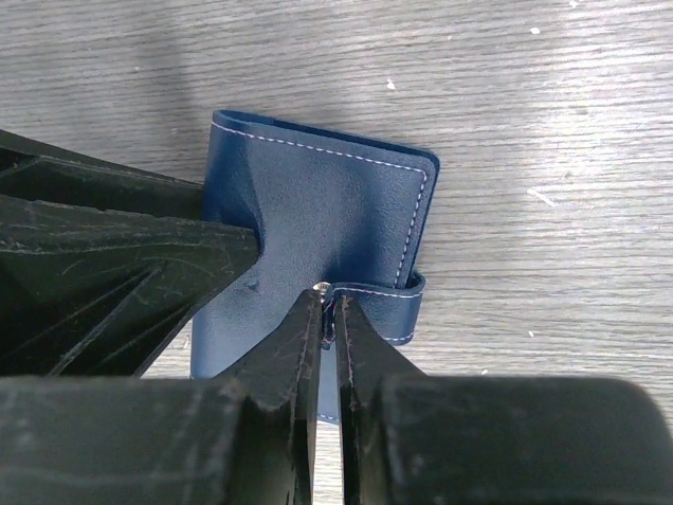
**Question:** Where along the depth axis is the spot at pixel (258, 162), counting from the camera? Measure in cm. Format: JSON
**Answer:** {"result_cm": 14.6}

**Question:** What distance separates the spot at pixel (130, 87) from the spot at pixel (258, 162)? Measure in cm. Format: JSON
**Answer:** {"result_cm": 5.7}

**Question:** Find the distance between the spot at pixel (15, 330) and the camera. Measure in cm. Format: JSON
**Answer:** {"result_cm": 10.3}

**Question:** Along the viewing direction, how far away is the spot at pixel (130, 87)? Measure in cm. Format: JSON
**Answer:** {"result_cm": 16.0}

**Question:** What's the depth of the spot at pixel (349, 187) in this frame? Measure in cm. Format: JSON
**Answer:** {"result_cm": 14.7}

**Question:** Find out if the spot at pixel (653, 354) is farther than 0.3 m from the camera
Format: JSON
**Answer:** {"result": false}

